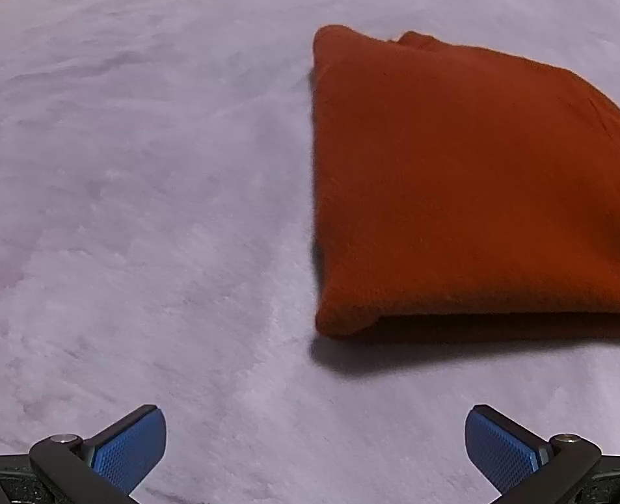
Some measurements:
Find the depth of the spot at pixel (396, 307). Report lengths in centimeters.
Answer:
21.5
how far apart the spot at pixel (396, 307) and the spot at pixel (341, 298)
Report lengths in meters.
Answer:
0.025
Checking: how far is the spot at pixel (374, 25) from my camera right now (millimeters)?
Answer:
433
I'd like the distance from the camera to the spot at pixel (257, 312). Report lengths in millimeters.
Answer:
257
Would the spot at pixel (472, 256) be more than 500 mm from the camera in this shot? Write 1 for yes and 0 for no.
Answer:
0
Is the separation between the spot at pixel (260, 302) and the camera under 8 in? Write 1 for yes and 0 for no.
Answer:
0
